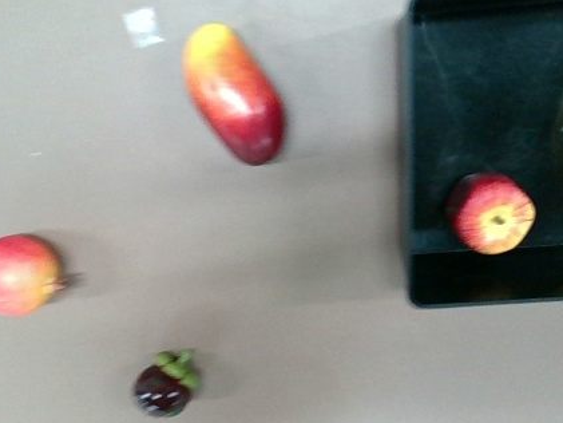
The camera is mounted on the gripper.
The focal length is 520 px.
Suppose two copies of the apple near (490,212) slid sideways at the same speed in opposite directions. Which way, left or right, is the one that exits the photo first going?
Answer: right
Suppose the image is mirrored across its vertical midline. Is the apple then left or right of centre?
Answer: left
